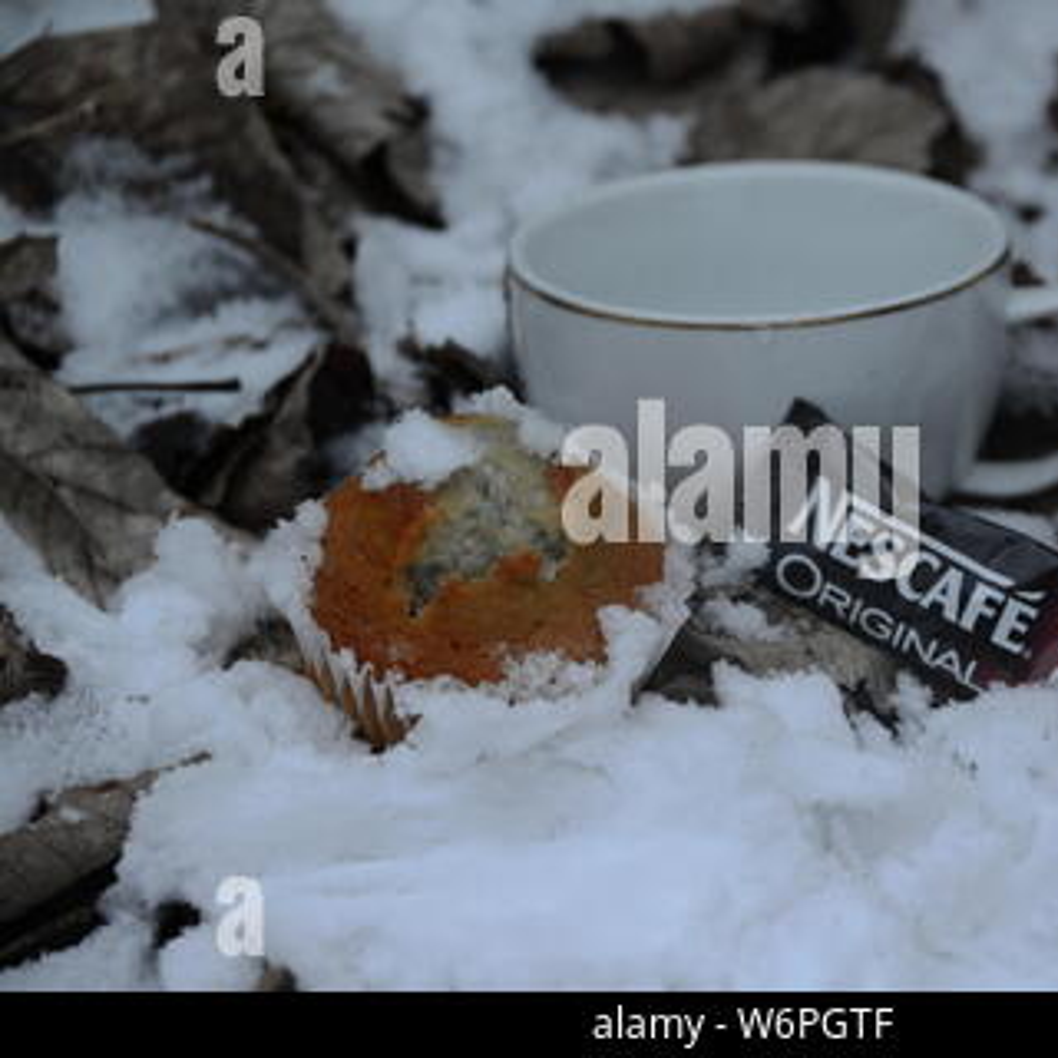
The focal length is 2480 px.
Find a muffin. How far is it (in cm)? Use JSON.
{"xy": [461, 570], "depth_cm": 39.0}
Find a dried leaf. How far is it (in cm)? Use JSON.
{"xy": [821, 123], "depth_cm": 54.4}
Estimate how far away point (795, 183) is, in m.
0.490
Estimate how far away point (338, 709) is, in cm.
40.2
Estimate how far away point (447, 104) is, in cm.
53.8
